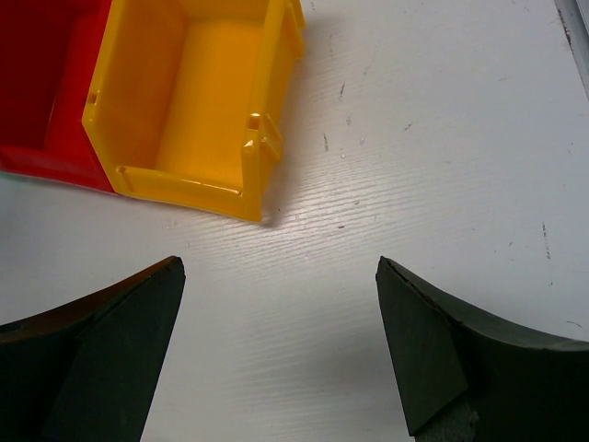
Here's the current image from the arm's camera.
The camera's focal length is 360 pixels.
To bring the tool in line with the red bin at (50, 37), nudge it left.
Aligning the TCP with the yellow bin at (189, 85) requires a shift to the left.
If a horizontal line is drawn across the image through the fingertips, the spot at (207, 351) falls below it.
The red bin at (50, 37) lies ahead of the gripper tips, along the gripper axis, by 0.248 m.
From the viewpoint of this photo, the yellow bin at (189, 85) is 0.308 m away.
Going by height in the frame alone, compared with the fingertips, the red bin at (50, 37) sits higher.
